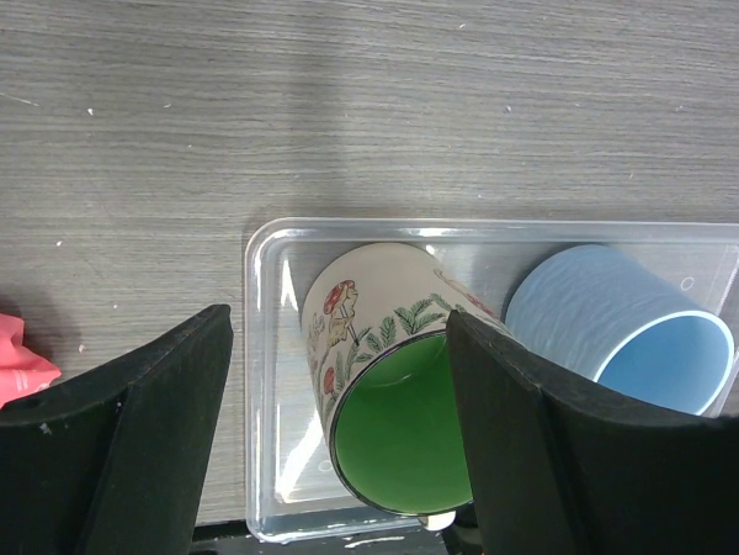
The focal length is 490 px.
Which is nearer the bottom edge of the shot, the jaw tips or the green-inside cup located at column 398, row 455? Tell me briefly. The green-inside cup located at column 398, row 455 is closer to the bottom edge than the jaw tips.
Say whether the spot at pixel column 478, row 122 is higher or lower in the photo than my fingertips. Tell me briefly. The spot at pixel column 478, row 122 is higher in the photo.
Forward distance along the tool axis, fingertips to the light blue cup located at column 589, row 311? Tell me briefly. 0.069 metres from the fingertips.
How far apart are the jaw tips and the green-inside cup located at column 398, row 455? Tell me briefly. About 0.133 metres.
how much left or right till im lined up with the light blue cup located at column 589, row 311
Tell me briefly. Estimate: 0.139 metres right.
